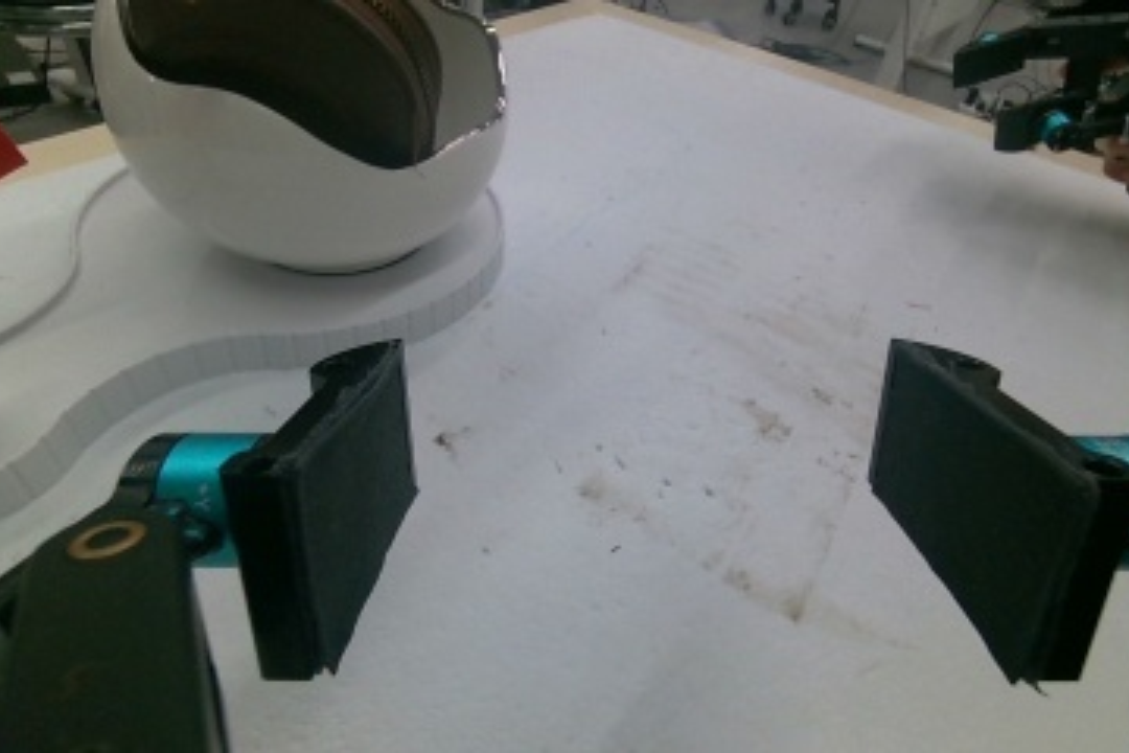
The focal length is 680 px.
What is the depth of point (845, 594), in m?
0.20
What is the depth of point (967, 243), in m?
0.39
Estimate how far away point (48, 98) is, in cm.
160.7
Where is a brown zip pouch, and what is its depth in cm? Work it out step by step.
Pixel: (330, 58)
Edge pixels: (177, 84), (440, 84)
Size in the image = 440 - 177 = 263 px
Actual size ≈ 7.4 cm
Distance from the camera = focal length × actual size / size in the image = 680 × 7.4 / 263 = 19.1 cm
